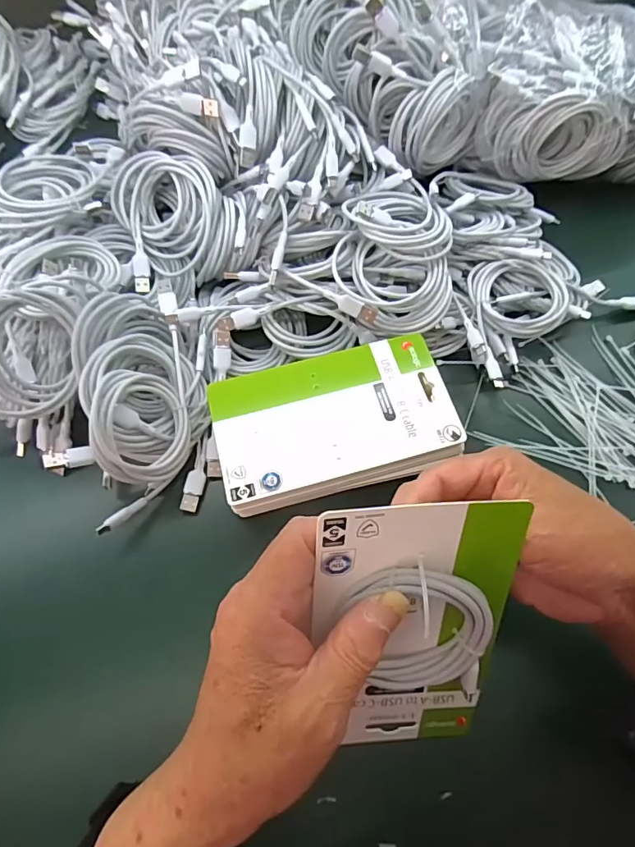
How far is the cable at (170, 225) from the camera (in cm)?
43.0
